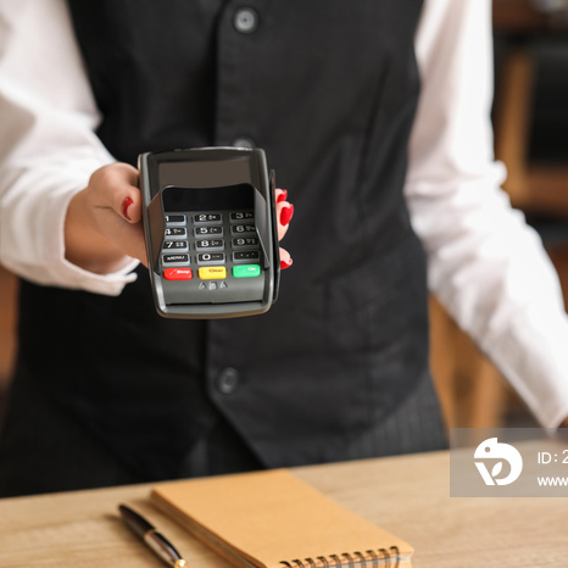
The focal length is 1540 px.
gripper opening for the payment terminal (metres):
0.09
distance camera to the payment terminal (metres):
1.06
